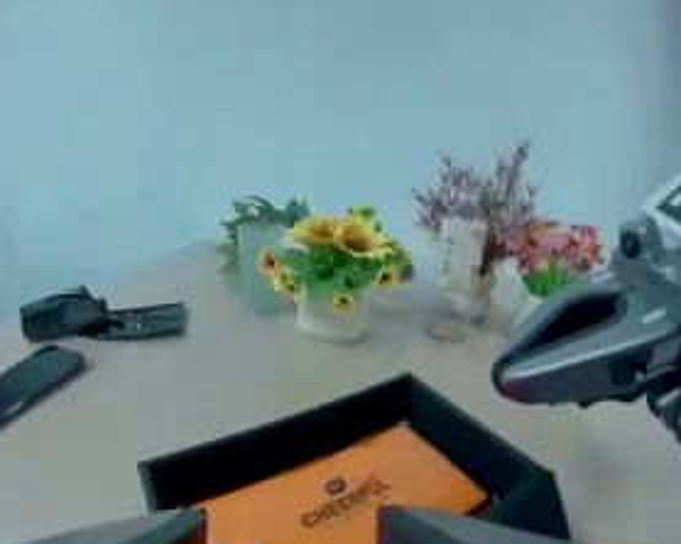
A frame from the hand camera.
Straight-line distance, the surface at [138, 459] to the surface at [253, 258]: 0.342 m.
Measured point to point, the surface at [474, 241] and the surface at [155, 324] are 0.473 m apart.
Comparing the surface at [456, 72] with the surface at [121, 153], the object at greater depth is the surface at [121, 153].
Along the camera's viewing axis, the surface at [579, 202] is 0.876 m out.
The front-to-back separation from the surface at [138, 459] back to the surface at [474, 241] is 0.229 m.
